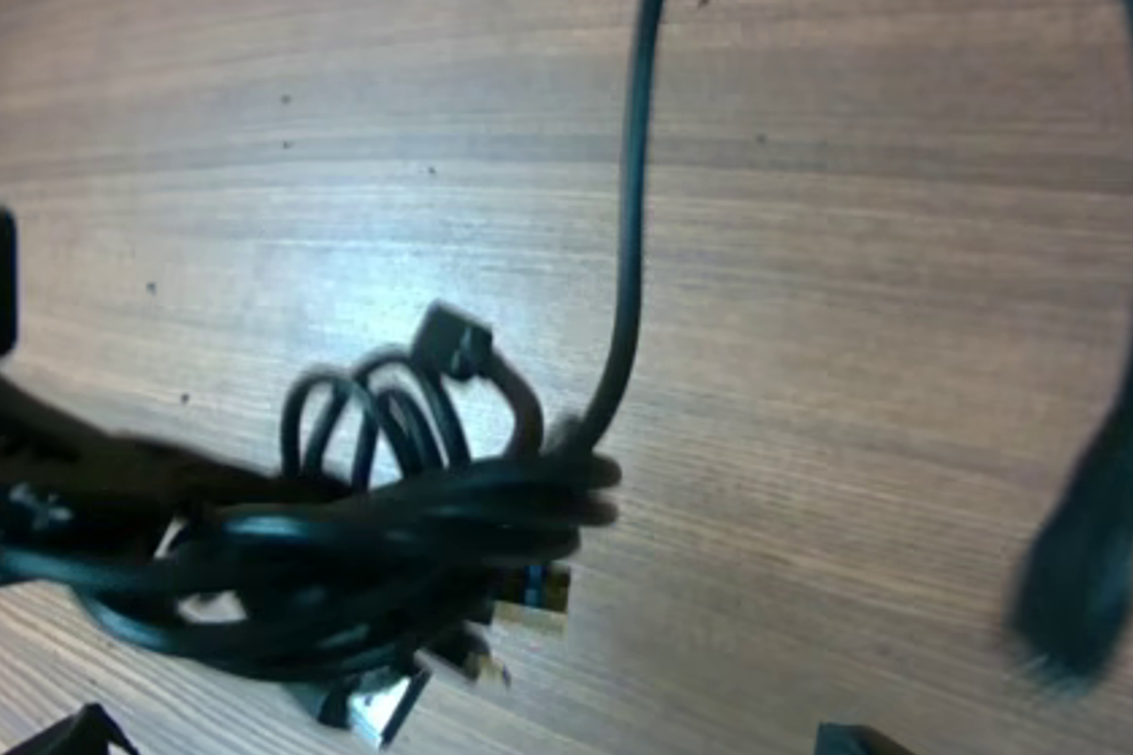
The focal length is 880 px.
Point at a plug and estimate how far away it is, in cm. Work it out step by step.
Position in the image: (1072, 610)
Edges: (1053, 680), (1116, 453)
Span in pixels = √((1116 - 1053)² + (680 - 453)²) = 236 px
Physical span ≈ 7.4 cm
Depth = focal length · physical span / span in pixels = 880 · 7.4 / 236 = 27.6 cm
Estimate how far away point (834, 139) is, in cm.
33.5
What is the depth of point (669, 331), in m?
0.35
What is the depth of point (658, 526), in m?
0.34
